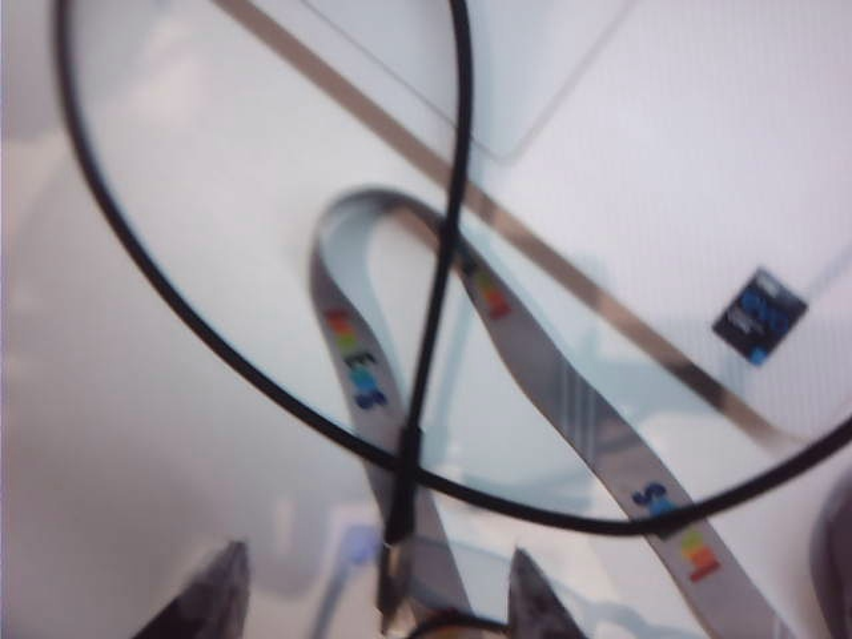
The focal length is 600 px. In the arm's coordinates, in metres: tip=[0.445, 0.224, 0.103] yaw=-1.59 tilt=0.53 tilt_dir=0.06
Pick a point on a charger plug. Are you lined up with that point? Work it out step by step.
Charger plug: pixel (393, 511)
Where the gripper would land: (410, 466)
Gap right in the image ≈ -0.005 m
Gap up in the image ≈ -0.011 m
Image right, in the arm's axes = (cos(yaw), sin(yaw)) = (cos(-1.59), sin(-1.59)) = (-0.019, -1.000)
Image up, in the arm's axes = (-sin(yaw), cos(yaw)) = (1.000, -0.019)
Move = gap right × image right + gap up × image up = -0.005 × (-0.019, -1.000) + (-0.011) × (1.000, -0.019) = (-0.011, 0.005) m
Goal = tip + move = (0.445, 0.224) + (-0.011, 0.005) = (0.434, 0.229) m
Distance to move = √((-0.011)² + 0.005²) = 0.012 m
Lined up (within 0.02 m)? 0.012 < 0.02, so yes
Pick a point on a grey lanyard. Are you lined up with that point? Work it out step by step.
Grey lanyard: pixel (586, 439)
Where the gripper would land: (410, 466)
Gap right in the image ≈ 0.043 m
Gap up in the image ≈ 0.007 m
Image right, in the arm's axes = (cos(yaw), sin(yaw)) = (cos(-1.59), sin(-1.59)) = (-0.019, -1.000)
Image up, in the arm's axes = (-sin(yaw), cos(yaw)) = (1.000, -0.019)
Move = gap right × image right + gap up × image up = 0.043 × (-0.019, -1.000) + 0.007 × (1.000, -0.019) = (0.006, -0.043) m
Goal = tip + move = (0.445, 0.224) + (0.006, -0.043) = (0.451, 0.181) m
Distance to move = √(0.006² + (-0.043)²) = 0.043 m
Lined up (within 0.02 m)? 0.043 ≥ 0.02, so no
